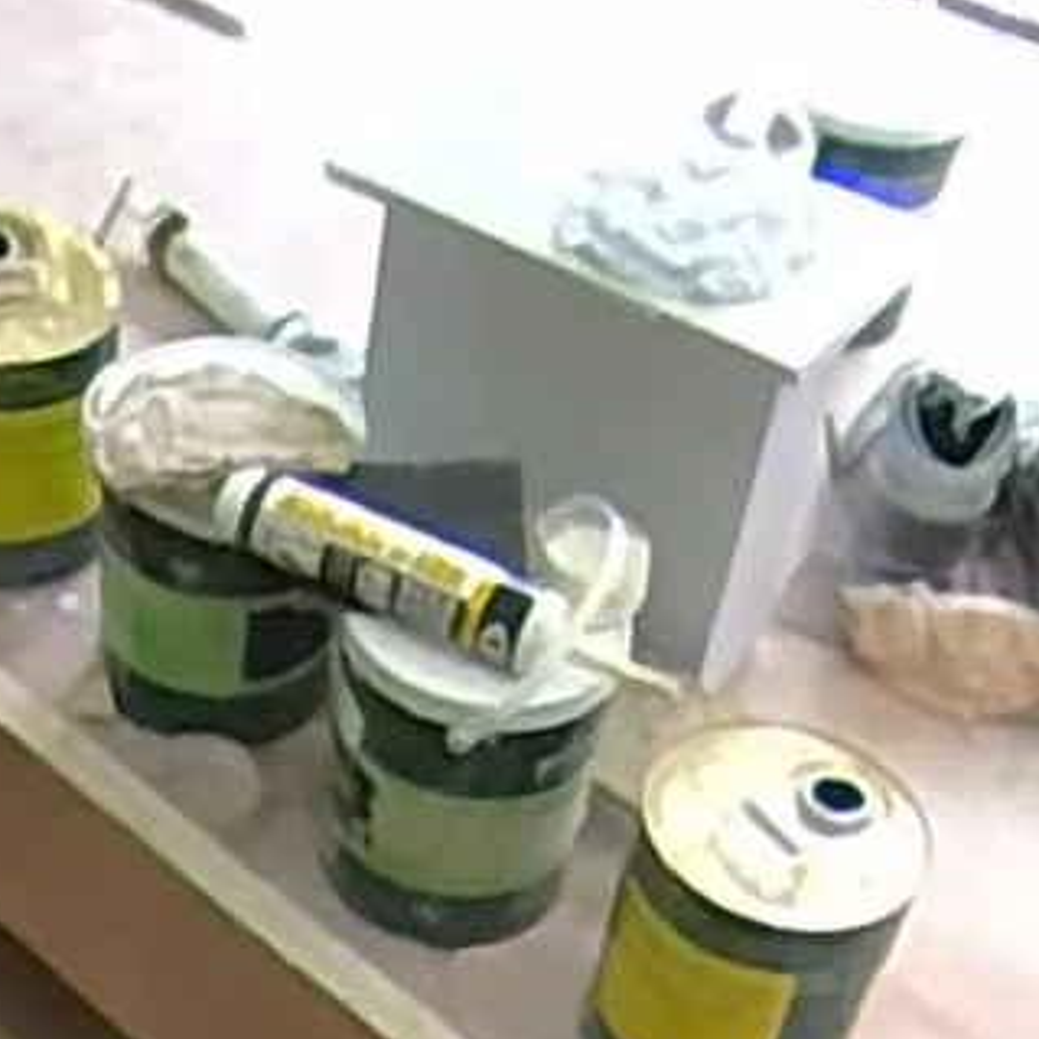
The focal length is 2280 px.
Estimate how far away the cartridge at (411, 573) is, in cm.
132.3
